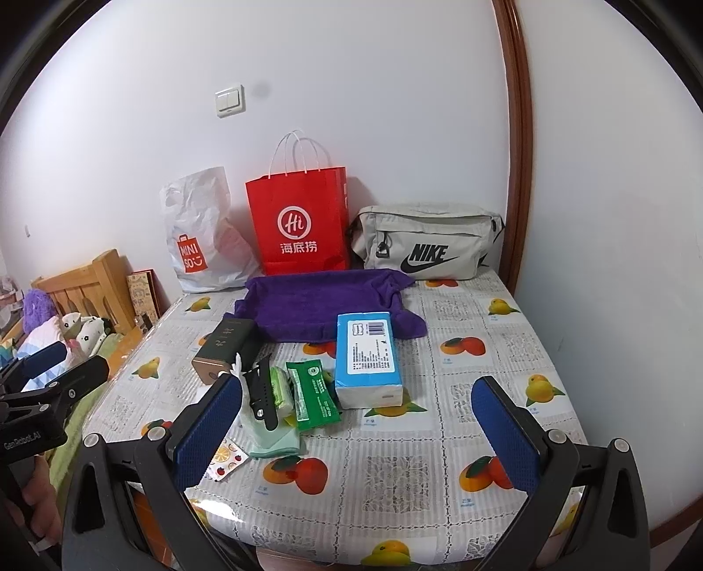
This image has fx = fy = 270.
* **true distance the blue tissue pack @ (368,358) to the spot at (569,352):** 50.4cm
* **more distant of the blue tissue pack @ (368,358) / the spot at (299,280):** the spot at (299,280)
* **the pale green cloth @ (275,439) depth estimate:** 31.9cm
